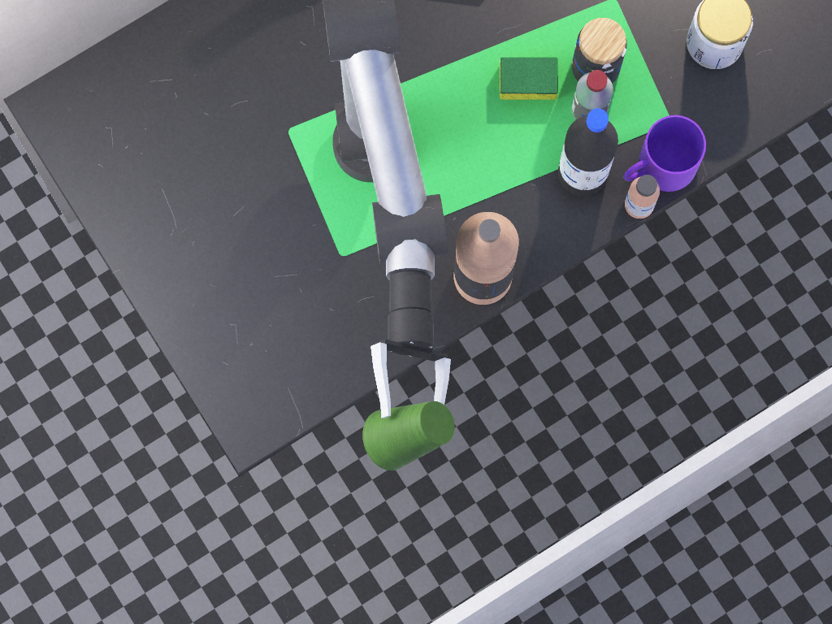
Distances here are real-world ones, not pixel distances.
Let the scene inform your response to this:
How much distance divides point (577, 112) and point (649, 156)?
14.5 cm

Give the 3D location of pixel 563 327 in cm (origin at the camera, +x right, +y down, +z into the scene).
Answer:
(27.0, 2.9, 456.7)

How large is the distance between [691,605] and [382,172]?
1370 mm

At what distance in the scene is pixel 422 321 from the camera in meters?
3.420

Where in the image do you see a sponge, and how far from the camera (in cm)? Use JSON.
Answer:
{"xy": [528, 78], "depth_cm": 377.5}

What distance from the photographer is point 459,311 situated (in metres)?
3.744

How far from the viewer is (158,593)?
4.471m

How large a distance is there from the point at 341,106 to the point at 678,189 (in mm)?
533

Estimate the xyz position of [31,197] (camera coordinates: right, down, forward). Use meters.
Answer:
(-0.711, -0.211, 4.611)

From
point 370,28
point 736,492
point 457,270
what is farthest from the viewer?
point 736,492

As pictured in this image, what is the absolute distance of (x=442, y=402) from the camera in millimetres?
3437

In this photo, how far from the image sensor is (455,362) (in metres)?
4.554

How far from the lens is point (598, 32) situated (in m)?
3.680

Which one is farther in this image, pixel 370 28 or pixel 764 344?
pixel 764 344

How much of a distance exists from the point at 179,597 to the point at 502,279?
3.837 ft

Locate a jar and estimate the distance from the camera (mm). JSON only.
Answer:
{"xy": [600, 49], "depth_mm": 3675}

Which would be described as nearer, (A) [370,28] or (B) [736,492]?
(A) [370,28]

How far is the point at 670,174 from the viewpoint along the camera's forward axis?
12.072 feet

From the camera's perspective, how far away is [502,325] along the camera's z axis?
14.985 feet
